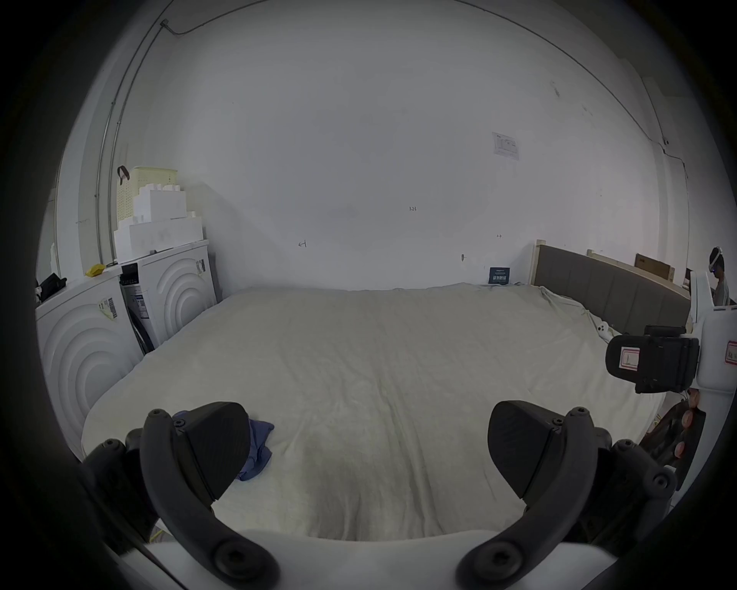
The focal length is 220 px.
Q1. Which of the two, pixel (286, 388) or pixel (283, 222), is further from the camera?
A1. I'd go with pixel (283, 222).

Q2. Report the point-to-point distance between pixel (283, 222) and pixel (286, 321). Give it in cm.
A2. Straight line: 66.7 cm.

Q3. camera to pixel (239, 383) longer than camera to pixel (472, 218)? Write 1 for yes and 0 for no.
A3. 0

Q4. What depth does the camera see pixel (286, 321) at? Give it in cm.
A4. About 82.0 cm from the camera.

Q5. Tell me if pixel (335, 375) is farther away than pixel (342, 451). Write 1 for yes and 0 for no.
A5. 1

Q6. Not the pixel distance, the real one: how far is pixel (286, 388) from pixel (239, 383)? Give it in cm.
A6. approx 13.6 cm

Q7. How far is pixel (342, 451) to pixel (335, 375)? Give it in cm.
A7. Looks like 22.5 cm.

